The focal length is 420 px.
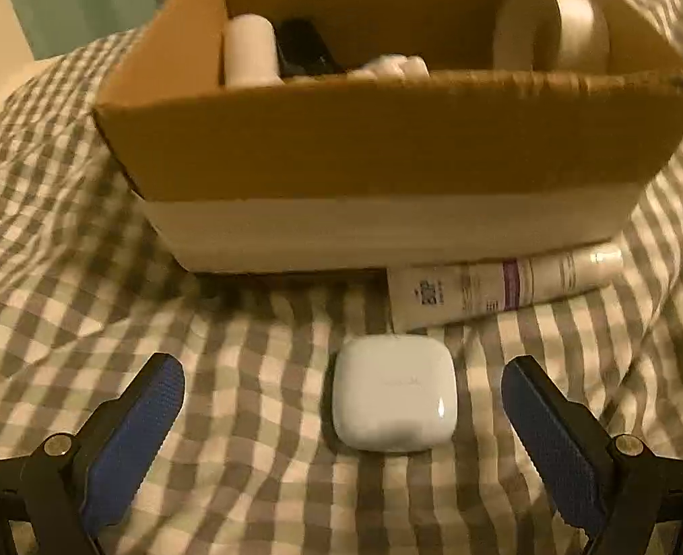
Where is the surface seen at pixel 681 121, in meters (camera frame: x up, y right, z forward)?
(0.054, 0.126, 0.107)

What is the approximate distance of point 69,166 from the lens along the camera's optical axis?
243 millimetres

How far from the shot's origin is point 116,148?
0.115 m

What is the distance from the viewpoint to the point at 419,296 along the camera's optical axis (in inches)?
7.21

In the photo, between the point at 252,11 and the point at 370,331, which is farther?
the point at 252,11

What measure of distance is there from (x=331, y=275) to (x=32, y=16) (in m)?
0.876

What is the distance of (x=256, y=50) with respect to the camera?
0.214 metres

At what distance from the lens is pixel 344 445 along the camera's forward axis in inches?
6.09

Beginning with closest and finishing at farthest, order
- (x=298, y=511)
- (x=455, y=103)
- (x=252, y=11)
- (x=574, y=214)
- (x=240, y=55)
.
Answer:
(x=455, y=103)
(x=298, y=511)
(x=574, y=214)
(x=240, y=55)
(x=252, y=11)

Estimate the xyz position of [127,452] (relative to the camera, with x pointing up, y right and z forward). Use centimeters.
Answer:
(-4.0, -4.7, 7.8)

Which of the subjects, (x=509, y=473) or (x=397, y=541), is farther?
(x=509, y=473)

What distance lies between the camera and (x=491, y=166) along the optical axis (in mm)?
123

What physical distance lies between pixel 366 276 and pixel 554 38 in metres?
0.151

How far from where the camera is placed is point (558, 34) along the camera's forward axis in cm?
15.0

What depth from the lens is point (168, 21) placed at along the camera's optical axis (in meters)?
0.151

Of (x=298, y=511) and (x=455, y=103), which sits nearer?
(x=455, y=103)

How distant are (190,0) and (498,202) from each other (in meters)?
0.183

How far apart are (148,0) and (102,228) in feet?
4.043

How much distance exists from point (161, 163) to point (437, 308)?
0.128 metres

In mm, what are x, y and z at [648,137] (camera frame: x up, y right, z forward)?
(48, 111, 113)

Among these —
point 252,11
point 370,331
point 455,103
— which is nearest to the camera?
point 455,103

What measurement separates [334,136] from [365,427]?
0.343 ft

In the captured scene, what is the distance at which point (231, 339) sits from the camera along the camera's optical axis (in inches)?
6.61
